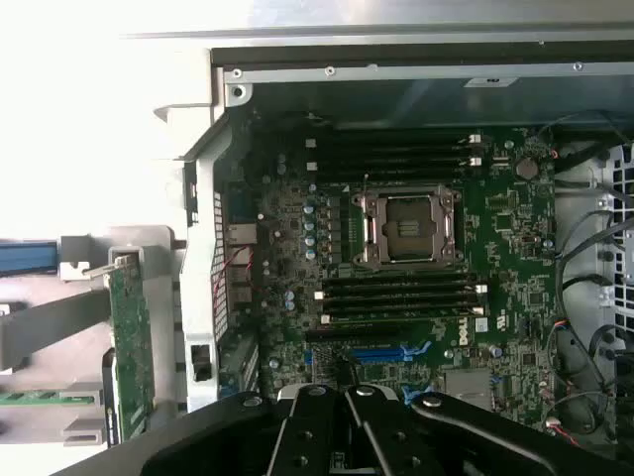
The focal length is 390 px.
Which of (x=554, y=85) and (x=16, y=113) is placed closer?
(x=554, y=85)

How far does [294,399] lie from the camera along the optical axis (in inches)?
4.09

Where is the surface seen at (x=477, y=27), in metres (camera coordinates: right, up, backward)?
(0.087, 0.116, -0.207)

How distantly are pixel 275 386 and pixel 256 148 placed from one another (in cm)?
22.1

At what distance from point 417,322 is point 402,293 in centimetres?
3.2

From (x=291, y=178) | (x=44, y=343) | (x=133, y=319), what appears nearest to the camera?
(x=44, y=343)

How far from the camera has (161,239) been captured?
0.37 metres

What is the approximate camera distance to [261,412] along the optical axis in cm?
9.5

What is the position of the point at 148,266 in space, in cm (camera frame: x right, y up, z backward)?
(-14.6, -2.1, -33.8)

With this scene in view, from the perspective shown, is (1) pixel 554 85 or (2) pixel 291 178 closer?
(1) pixel 554 85

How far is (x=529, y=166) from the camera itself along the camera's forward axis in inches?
14.27

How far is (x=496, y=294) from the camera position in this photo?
0.37 metres

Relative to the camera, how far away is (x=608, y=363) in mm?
357

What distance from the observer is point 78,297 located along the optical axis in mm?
330

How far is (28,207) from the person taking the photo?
1.219 feet

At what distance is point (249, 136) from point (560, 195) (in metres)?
0.30

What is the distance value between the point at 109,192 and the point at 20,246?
10.0 cm

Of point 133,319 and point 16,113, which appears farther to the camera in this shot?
point 16,113

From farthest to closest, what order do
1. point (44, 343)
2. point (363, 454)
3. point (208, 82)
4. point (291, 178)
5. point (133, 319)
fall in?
point (291, 178) → point (133, 319) → point (44, 343) → point (208, 82) → point (363, 454)

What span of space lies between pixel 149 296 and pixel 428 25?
0.32m

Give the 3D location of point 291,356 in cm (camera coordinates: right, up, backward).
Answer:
(-2.3, -10.6, -36.3)

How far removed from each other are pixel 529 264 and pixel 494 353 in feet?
0.30

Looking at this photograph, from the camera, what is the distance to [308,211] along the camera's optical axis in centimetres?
35.2
